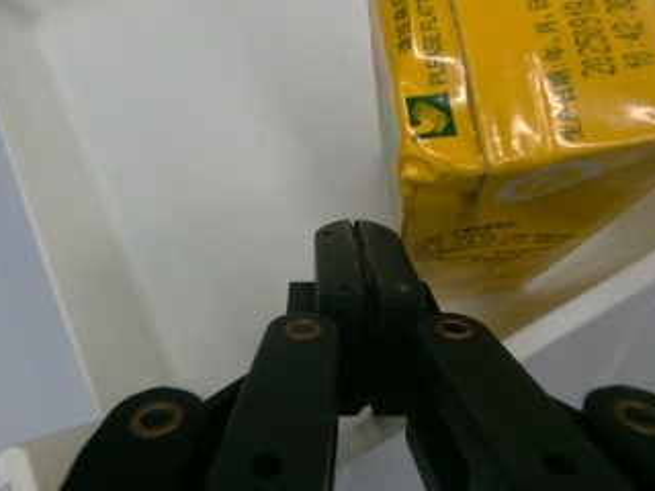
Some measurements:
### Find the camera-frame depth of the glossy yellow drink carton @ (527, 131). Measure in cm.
7.6 cm

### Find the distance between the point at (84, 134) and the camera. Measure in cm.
20.9 cm

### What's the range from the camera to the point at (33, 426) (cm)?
17.7 cm

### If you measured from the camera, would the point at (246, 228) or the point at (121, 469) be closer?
the point at (121, 469)

